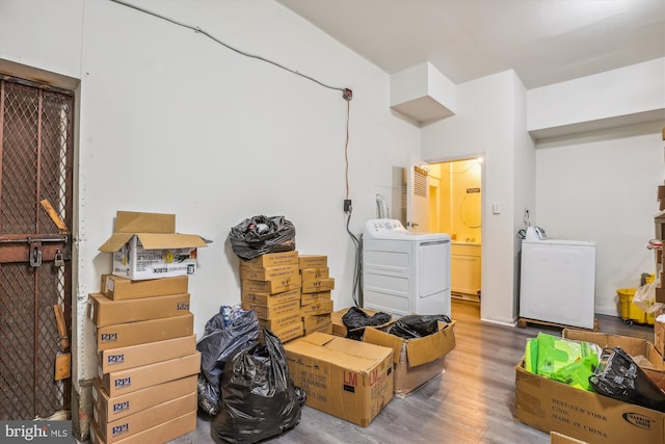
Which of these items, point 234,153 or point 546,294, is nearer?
point 234,153

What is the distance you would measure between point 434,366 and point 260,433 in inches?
48.4

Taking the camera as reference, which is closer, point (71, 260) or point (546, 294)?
point (71, 260)

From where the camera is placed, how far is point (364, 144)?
132 inches

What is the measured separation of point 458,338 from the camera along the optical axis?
3.07 metres

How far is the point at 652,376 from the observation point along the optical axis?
5.23 ft

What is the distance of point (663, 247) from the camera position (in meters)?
1.64

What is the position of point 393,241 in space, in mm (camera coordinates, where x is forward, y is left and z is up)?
(2883, -533, -173)

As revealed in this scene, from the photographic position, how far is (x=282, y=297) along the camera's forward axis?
2.13m

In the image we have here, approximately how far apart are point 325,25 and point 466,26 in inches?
47.7

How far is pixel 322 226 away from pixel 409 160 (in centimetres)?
134

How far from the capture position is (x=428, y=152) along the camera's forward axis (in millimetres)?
4180

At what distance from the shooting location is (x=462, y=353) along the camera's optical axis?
106 inches

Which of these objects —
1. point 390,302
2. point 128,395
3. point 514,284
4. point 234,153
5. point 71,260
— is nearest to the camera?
point 128,395

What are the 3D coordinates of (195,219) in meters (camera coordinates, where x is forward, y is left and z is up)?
(2.06, 0.85, 0.01)

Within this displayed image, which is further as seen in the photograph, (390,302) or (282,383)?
(390,302)

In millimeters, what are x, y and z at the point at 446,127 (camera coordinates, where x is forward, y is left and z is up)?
(4039, -1397, 1161)

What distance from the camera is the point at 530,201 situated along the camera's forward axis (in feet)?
13.7

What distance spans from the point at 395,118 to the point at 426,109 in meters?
0.37

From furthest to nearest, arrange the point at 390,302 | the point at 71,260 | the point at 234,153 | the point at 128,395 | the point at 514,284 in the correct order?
the point at 514,284 > the point at 390,302 > the point at 234,153 > the point at 71,260 > the point at 128,395

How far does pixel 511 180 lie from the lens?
3541 mm

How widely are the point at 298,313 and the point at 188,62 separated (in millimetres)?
1749

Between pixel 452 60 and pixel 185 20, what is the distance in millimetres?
2589
